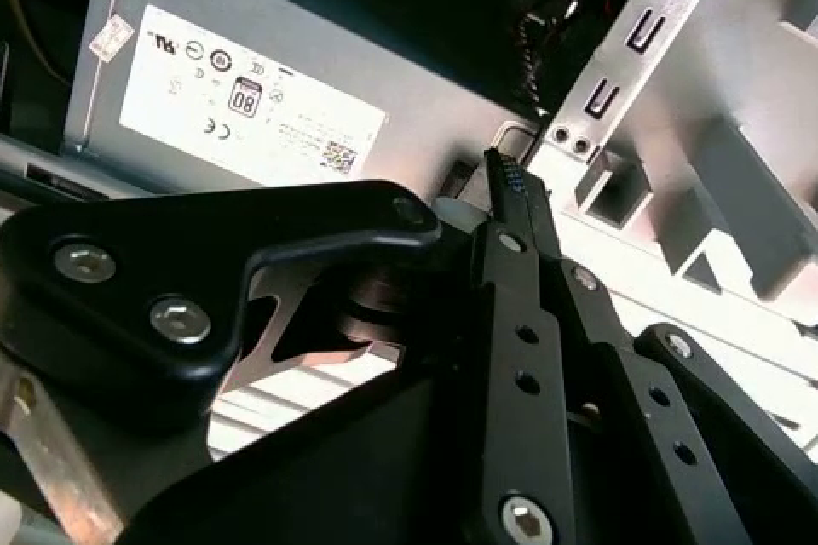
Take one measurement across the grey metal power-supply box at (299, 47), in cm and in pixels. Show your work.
Real size ≈ 15.1 cm
Endpoints: (82, 43), (515, 51)
Apparent size = √((515 - 82)² + (51 - 43)²) = 433 px
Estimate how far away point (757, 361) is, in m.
0.466
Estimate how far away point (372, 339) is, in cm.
12.1
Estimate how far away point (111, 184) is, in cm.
22.1
